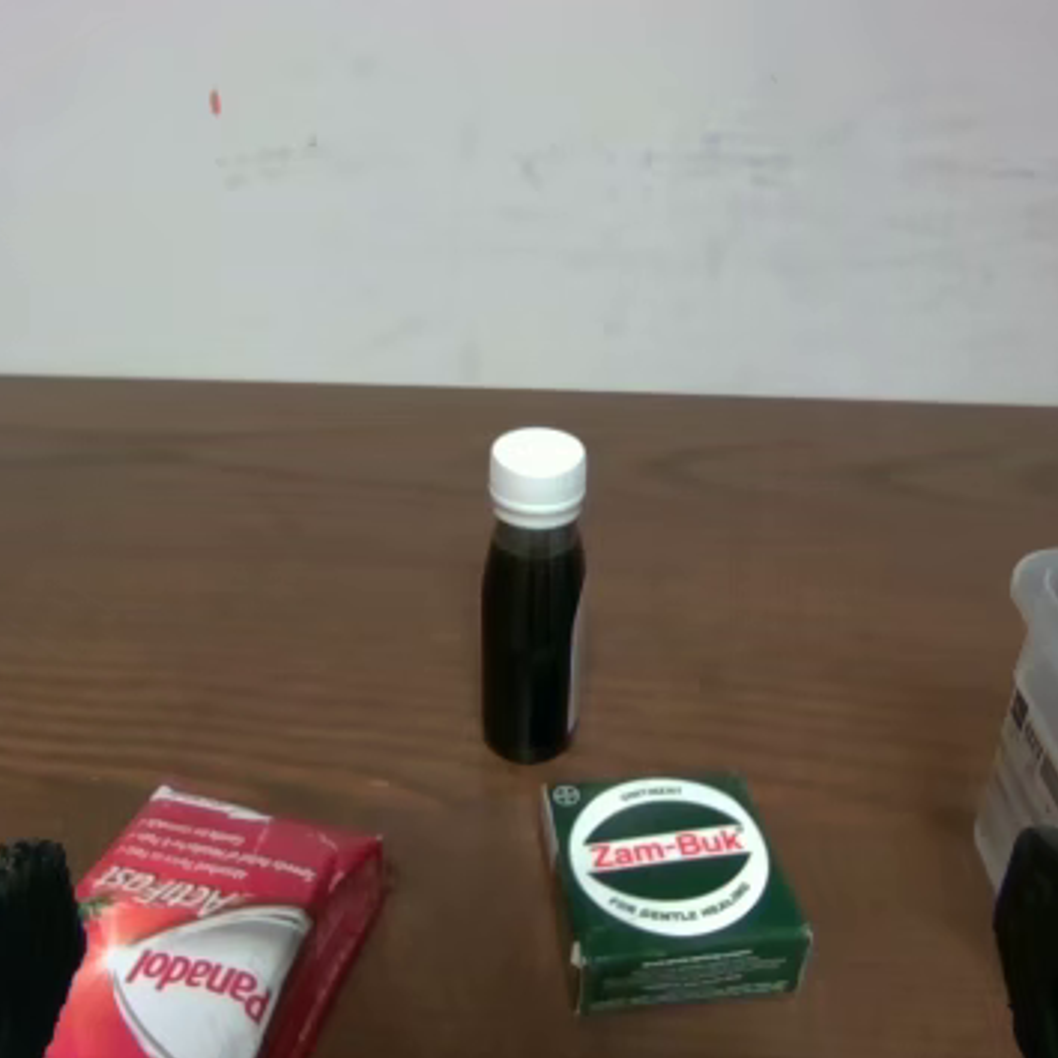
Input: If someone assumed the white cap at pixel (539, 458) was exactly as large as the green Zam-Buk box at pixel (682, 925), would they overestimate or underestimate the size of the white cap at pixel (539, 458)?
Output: overestimate
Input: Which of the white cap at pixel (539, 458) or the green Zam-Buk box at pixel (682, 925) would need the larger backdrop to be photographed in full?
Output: the green Zam-Buk box
